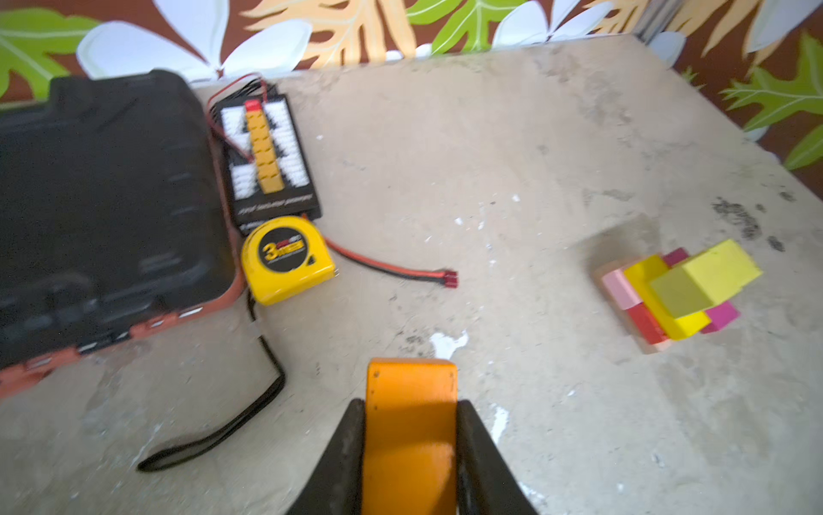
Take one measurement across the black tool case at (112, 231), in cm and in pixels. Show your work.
Physical size: about 18.2 cm
Opposite edges: (101, 80), (121, 340)
Size in the image = sqrt((121 - 101)^2 + (340 - 80)^2) = 261 px
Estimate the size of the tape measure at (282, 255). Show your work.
Physical size: about 5.6 cm
Opposite edges: (268, 221), (298, 292)
Size in the image = sqrt((298 - 268)^2 + (292 - 221)^2) = 77 px
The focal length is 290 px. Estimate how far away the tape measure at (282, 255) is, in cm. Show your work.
Depth = focal length * physical size / size in the image = 290 * 5.6 / 77 = 21.1 cm
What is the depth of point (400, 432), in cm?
8.7
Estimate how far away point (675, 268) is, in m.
0.206
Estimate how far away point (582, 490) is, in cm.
19.5
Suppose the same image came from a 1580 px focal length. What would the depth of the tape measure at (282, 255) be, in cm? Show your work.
Depth = focal length * physical size / size in the image = 1580 * 5.6 / 77 = 114.9 cm
